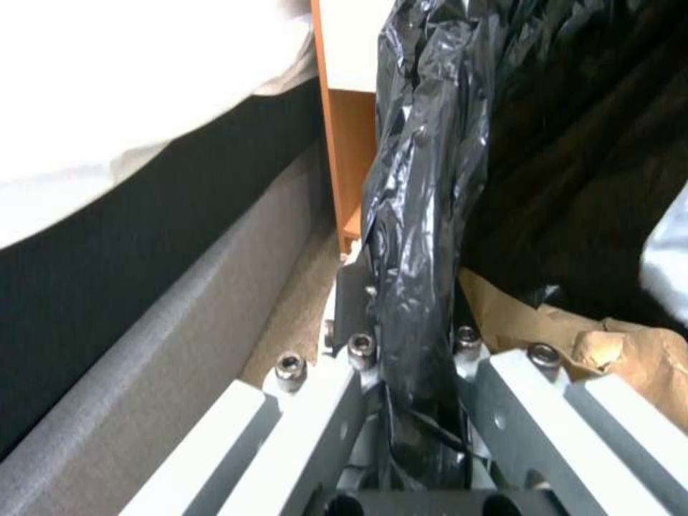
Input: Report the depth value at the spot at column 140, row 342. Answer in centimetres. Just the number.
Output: 38.5
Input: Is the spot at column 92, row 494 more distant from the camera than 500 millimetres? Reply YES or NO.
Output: NO
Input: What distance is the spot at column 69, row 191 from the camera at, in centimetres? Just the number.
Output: 28.6
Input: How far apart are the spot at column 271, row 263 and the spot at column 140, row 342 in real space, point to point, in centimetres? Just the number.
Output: 23.7
